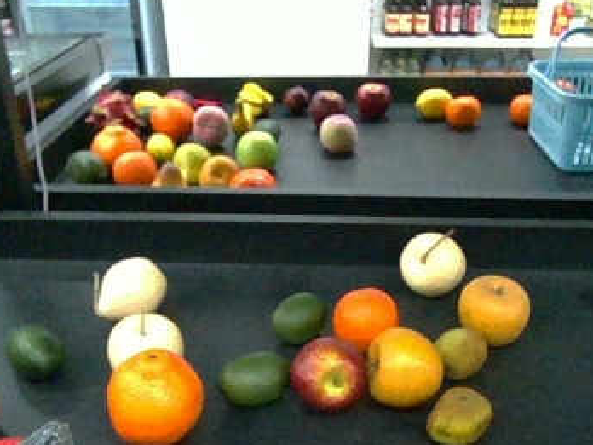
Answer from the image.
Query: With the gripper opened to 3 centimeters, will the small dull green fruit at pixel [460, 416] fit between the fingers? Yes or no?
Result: no
